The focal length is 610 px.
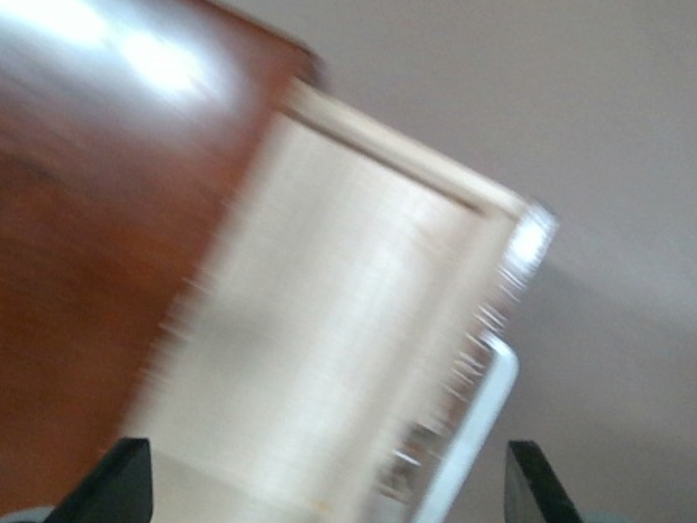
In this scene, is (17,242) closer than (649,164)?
Yes

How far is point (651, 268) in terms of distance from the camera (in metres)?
0.505

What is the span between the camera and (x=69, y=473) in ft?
1.008

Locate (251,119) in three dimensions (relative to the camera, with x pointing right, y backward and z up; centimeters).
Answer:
(-4.8, -29.8, 7.1)

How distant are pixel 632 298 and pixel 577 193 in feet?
0.330

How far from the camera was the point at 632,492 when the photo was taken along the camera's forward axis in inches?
20.21

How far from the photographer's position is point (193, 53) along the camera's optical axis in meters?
0.297

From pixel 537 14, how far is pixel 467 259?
25.5 cm

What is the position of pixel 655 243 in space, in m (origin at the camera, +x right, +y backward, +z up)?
(0.262, -0.503, 0.015)

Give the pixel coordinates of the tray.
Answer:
(332,363)

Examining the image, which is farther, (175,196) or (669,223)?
(669,223)

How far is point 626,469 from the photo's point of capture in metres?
0.513

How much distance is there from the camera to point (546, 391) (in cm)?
51.3

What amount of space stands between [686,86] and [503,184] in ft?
0.582

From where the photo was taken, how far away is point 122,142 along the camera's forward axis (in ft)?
0.986

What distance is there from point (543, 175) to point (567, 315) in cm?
12.1

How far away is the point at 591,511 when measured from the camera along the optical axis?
514mm
